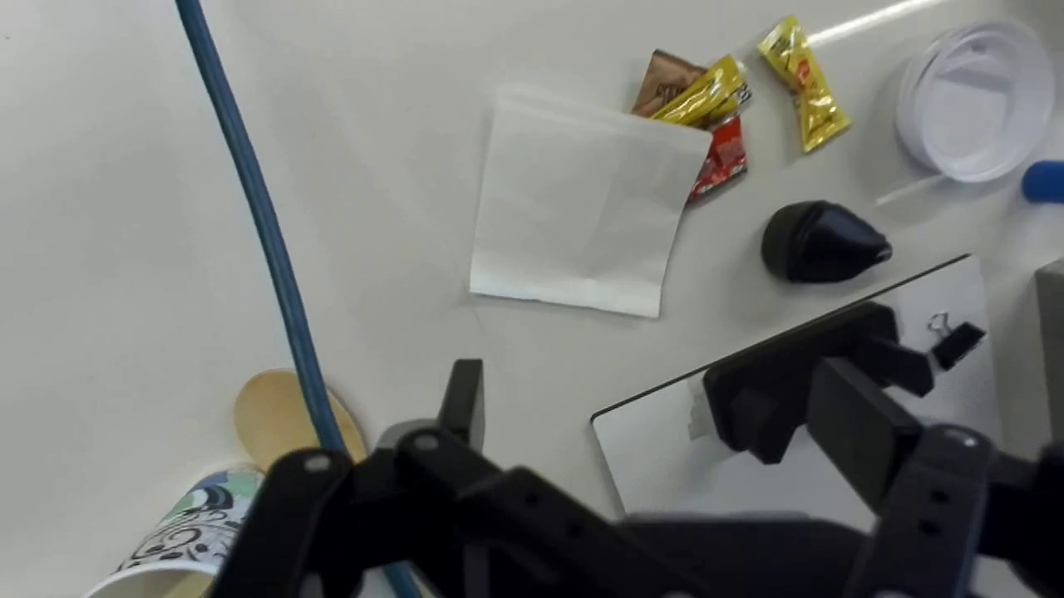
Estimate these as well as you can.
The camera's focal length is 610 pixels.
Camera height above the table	35.7 cm.
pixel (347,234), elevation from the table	0.0 cm.
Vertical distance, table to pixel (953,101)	1.8 cm.
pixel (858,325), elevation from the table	1.8 cm.
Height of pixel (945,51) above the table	2.8 cm.
